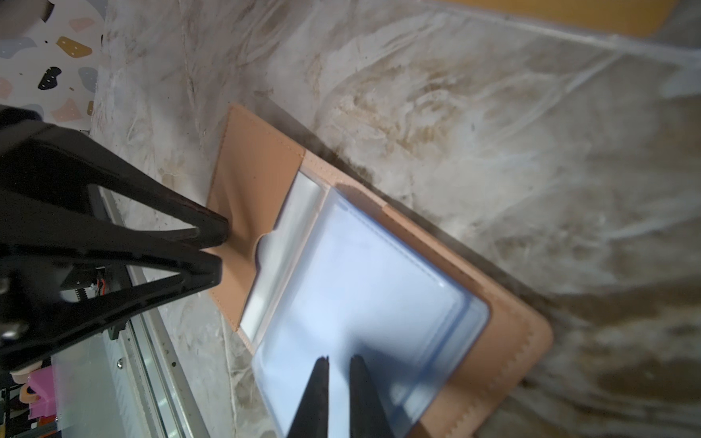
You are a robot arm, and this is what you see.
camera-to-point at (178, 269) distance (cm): 10.9
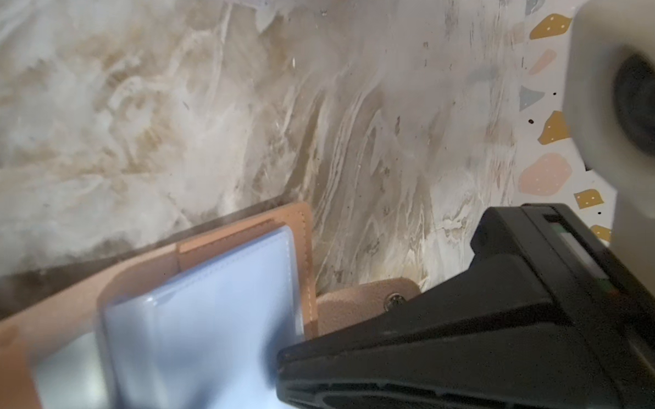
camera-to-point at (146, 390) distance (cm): 8.0
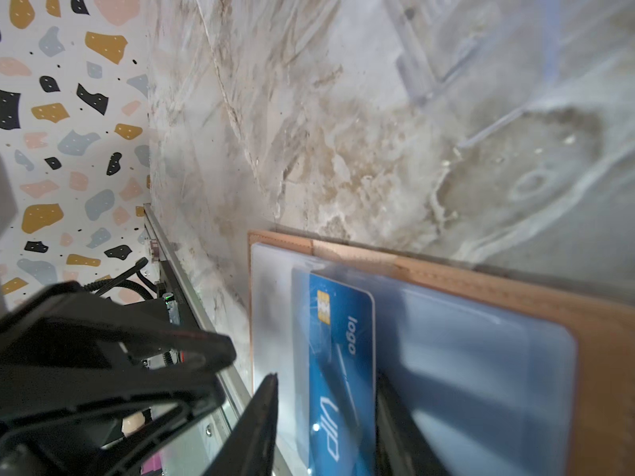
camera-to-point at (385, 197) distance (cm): 9.3
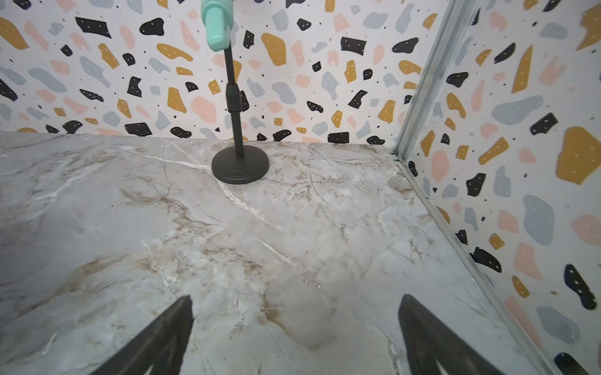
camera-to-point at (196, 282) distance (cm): 25.7
